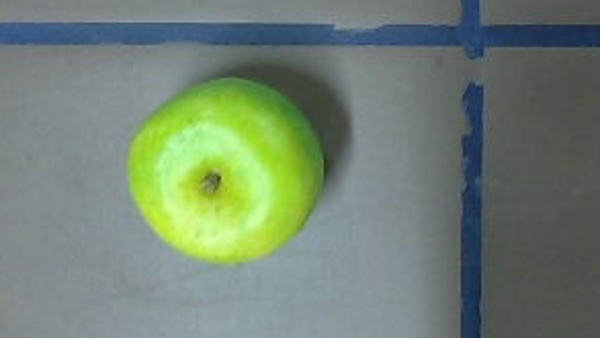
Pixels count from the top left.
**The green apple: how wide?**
7.9 cm

